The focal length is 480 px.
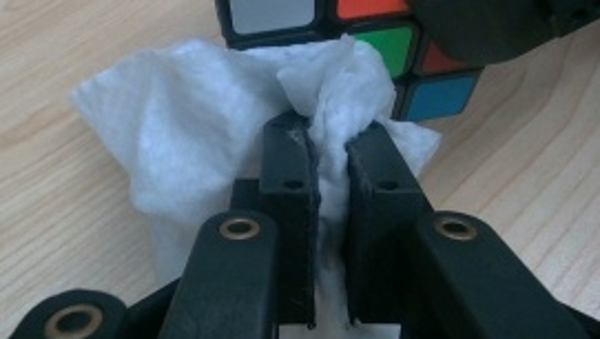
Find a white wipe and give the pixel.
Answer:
(193, 122)

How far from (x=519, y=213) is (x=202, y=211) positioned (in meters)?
0.094

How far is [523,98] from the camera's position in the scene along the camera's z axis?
163mm

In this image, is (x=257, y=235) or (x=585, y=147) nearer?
(x=257, y=235)

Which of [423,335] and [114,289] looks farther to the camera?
[114,289]

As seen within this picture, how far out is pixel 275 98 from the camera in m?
0.091

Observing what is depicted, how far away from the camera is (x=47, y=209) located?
13.7 centimetres

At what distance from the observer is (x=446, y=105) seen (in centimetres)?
13.1

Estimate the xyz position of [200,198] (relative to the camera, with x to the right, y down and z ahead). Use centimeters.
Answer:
(-2.0, 0.6, 9.6)

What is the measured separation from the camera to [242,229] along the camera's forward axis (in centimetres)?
6.8

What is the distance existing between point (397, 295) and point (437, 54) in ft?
0.176

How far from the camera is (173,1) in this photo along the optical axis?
17.9 centimetres

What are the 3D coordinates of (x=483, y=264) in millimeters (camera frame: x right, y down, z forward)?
(23, 12, 63)

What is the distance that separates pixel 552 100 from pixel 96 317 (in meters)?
0.157

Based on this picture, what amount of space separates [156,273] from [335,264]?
59mm

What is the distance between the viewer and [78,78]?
0.524 ft

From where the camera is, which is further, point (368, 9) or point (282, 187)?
point (368, 9)

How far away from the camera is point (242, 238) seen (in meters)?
0.066
